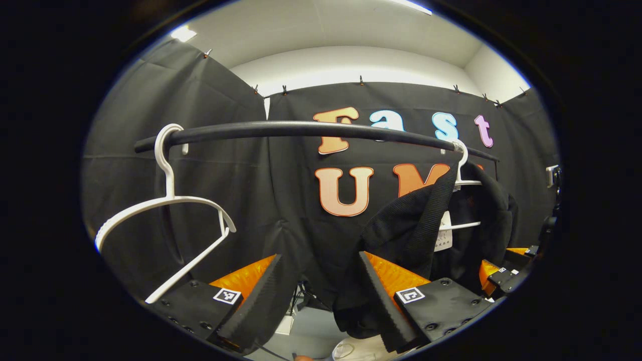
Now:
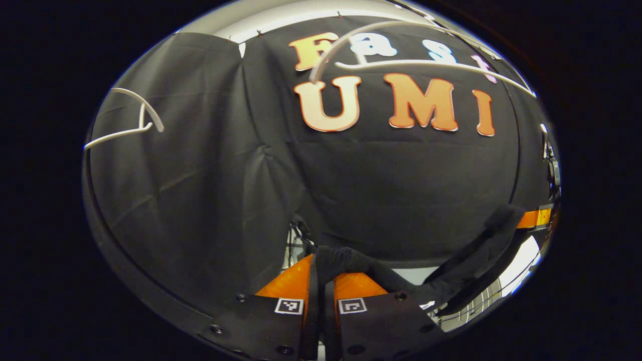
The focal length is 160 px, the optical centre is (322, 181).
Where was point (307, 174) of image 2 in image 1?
[317, 246]
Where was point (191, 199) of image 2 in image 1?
[220, 263]
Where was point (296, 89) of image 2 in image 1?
[316, 173]
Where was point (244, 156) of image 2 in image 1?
[264, 227]
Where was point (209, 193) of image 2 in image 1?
[235, 259]
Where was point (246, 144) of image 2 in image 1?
[266, 216]
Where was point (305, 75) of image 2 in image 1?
[326, 160]
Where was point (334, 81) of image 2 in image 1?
[351, 171]
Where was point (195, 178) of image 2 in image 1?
[225, 245]
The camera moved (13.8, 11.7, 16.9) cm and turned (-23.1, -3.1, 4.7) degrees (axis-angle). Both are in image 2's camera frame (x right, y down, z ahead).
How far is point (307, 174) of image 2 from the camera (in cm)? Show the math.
Same point in image 1: (317, 246)
Lens distortion: too large to triangulate
Estimated depth ~ 96.2 cm
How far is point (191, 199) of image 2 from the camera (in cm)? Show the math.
Same point in image 1: (220, 263)
Lens distortion: too large to triangulate
Estimated depth ~ 47.7 cm
